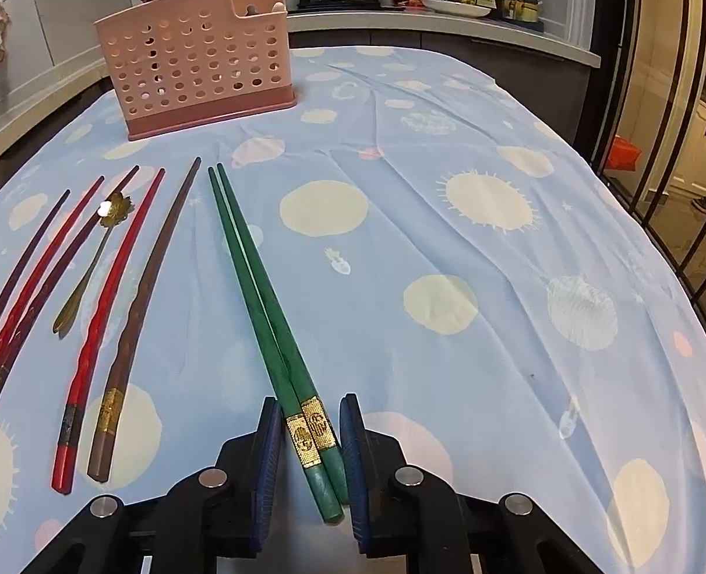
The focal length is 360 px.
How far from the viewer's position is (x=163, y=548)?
45 mm

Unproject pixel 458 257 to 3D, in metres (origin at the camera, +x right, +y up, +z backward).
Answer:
(0.055, 0.016, -0.184)

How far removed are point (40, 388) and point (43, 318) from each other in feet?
0.166

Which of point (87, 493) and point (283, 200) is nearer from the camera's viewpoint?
point (87, 493)

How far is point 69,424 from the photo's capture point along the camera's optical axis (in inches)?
4.40

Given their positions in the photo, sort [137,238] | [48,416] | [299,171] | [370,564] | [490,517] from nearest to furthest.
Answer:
[490,517]
[370,564]
[48,416]
[137,238]
[299,171]

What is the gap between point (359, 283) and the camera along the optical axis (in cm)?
17.0

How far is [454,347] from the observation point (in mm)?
147

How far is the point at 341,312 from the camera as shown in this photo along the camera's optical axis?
15.9 cm

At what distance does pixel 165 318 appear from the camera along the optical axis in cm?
15.4

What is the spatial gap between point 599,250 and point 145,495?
0.908 feet

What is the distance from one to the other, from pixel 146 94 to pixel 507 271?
361 mm

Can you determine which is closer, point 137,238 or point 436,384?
point 436,384

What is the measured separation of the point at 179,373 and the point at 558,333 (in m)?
0.172

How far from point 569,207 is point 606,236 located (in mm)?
35

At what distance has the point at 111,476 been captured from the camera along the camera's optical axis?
101 mm

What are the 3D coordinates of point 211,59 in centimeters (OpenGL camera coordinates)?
(-12.6, 22.3, -27.8)

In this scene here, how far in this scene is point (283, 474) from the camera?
0.110m

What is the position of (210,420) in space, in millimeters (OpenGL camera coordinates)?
(-53, -50, -122)

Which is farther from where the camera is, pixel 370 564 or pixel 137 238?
pixel 137 238

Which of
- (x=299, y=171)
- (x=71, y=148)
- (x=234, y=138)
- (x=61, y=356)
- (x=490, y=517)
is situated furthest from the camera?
(x=71, y=148)

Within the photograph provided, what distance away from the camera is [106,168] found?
27.0 cm

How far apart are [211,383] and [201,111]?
0.985ft
